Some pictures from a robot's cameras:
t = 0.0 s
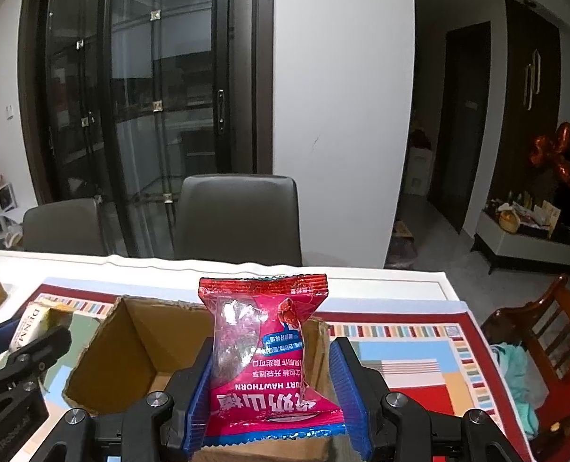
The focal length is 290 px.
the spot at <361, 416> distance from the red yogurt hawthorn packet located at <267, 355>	39 mm.
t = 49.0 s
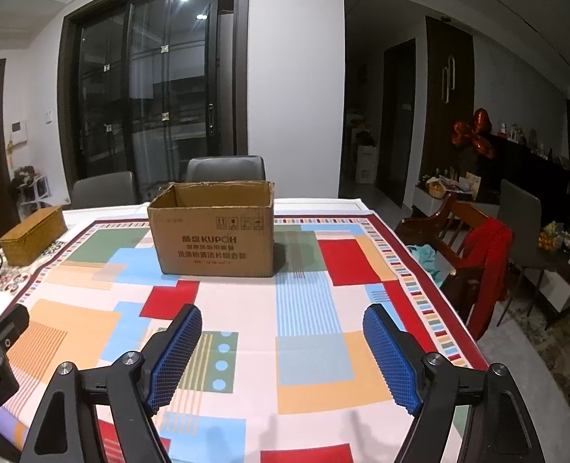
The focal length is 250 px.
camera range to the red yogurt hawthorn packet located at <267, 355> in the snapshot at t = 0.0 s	91 mm.
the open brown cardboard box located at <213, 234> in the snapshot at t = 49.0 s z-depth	432 mm.
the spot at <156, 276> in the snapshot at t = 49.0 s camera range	466 mm.
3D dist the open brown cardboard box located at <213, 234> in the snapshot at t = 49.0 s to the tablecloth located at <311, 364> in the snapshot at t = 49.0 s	267 mm.
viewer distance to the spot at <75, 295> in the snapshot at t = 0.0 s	499 mm.
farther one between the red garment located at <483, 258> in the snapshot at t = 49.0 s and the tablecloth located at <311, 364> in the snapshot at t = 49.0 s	The red garment.
